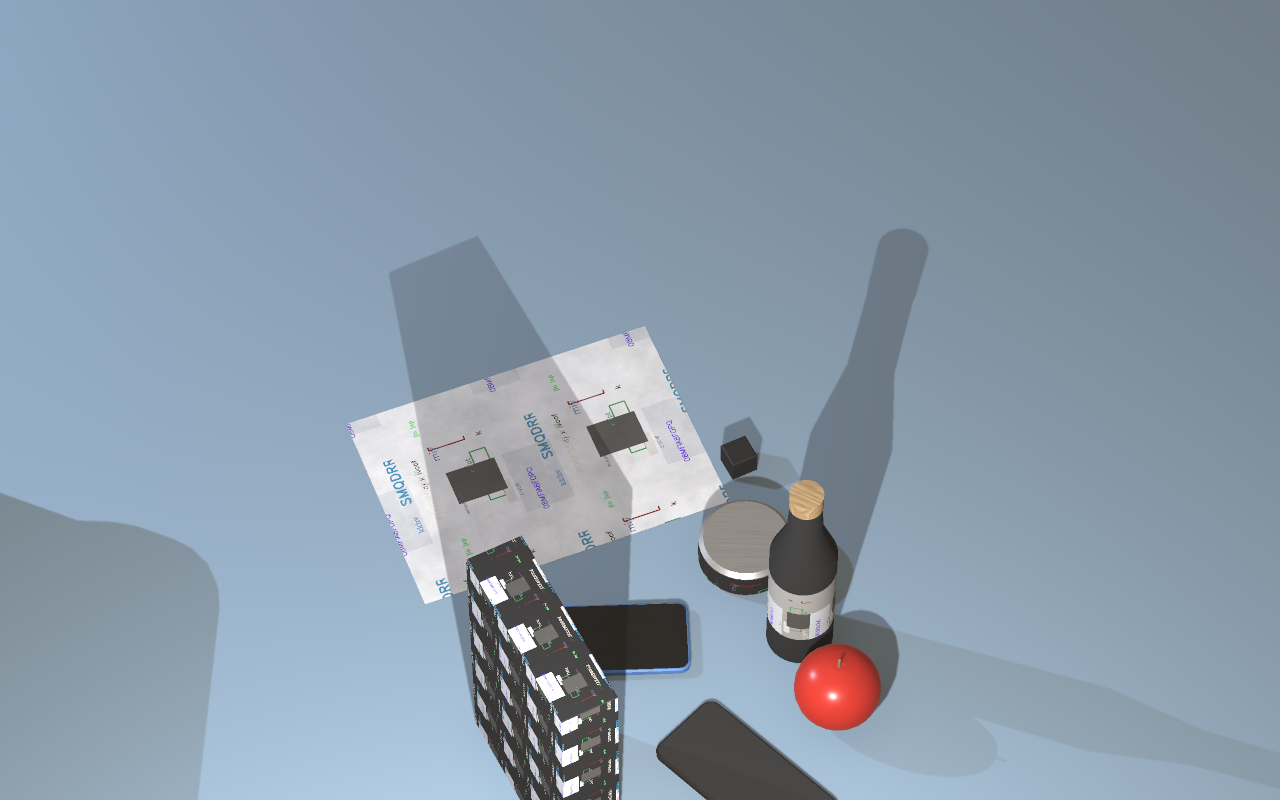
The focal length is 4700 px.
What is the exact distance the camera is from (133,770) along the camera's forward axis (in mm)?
4135

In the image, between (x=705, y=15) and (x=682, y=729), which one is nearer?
(x=682, y=729)

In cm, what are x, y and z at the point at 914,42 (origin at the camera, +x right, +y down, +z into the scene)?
(26.8, -34.9, 458.9)

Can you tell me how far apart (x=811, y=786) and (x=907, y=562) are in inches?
9.99

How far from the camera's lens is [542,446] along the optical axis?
4.325 m

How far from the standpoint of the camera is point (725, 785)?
162.06 inches

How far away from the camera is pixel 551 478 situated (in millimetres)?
4305

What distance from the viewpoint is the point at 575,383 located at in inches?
171.82

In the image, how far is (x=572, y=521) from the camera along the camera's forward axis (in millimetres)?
4279

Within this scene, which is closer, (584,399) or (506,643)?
(506,643)

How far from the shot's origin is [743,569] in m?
4.209

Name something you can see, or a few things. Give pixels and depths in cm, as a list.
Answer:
- box [538, 683]: 386.9 cm

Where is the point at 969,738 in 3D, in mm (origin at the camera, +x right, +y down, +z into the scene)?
(291, 299, 4152)

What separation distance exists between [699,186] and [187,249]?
49.1cm

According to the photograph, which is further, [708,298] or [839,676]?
[708,298]

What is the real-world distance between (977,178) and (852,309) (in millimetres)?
197

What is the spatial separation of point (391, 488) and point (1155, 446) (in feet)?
2.307

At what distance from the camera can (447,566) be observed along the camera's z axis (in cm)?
425.2
